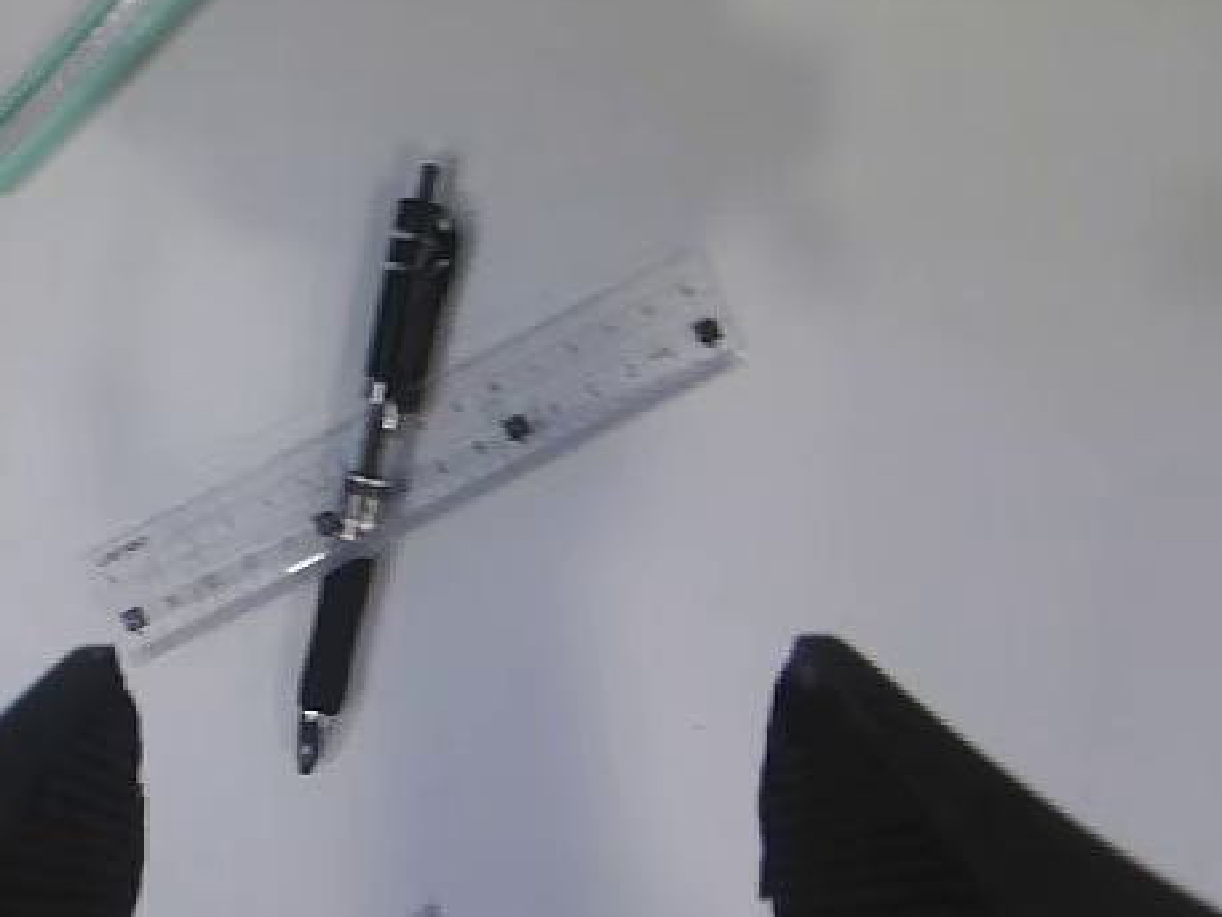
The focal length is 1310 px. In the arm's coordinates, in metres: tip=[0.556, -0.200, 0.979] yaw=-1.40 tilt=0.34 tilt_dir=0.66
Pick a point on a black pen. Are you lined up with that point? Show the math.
Black pen: pixel (423, 241)
Where the gripper would land: (558, 412)
Error right in the picture ~ -0.032 m
Error up in the picture ~ 0.040 m
Picture right, in the arm's axes = (cos(yaw), sin(yaw)) = (cos(-1.40), sin(-1.40)) = (0.170, -0.985)
Picture up, in the arm's axes = (-sin(yaw), cos(yaw)) = (0.985, 0.170)
Move = error right * picture right + error up * picture up = -0.032 * (0.170, -0.985) + 0.040 * (0.985, 0.170) = (0.034, 0.038) m
Target = tip + move = (0.556, -0.200) + (0.034, 0.038) = (0.590, -0.162) m
Length of the move = sqrt(0.034**2 + 0.038**2) = 0.051 m
Lined up (within 0.02 m)? 0.051 >= 0.02, so no
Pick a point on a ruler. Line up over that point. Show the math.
Ruler: pixel (653, 335)
Where the gripper would land: (558, 412)
Error right in the picture ~ 0.021 m
Error up in the picture ~ 0.019 m
Picture right, in the arm's axes = (cos(yaw), sin(yaw)) = (cos(-1.40), sin(-1.40)) = (0.170, -0.985)
Picture up, in the arm's axes = (-sin(yaw), cos(yaw)) = (0.985, 0.170)
Move = error right * picture right + error up * picture up = 0.021 * (0.170, -0.985) + 0.019 * (0.985, 0.170) = (0.022, -0.017) m
Target = tip + move = (0.556, -0.200) + (0.022, -0.017) = (0.578, -0.217) m
Length of the move = sqrt(0.022**2 + (-0.017)**2) = 0.028 m
Lined up before the move (within 0.02 m)? 0.028 >= 0.02, so no
